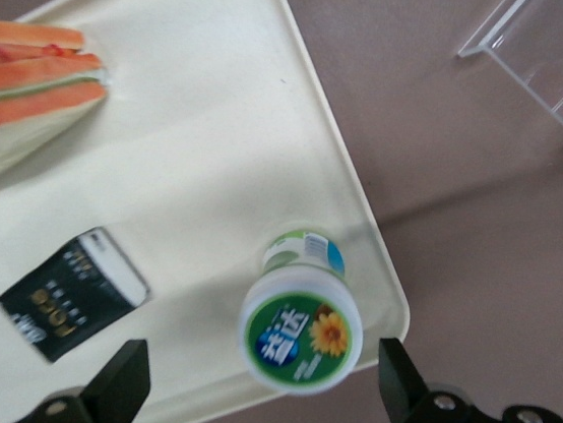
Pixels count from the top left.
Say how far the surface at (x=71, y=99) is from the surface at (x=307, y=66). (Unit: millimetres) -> 127 millimetres.
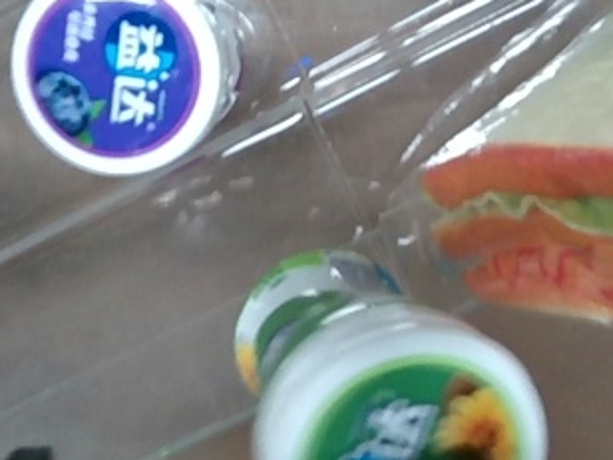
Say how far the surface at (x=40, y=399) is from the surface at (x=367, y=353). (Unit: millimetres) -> 138 millimetres.
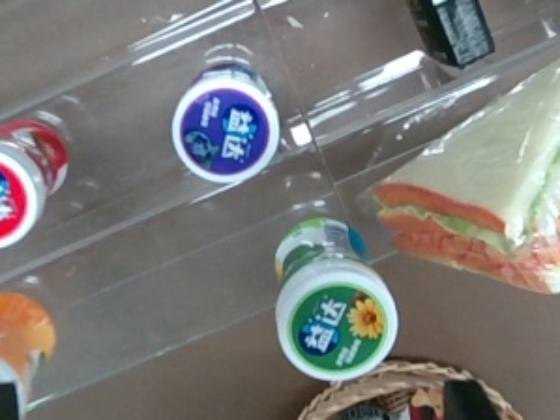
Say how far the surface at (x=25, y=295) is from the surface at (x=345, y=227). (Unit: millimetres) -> 183 millimetres.
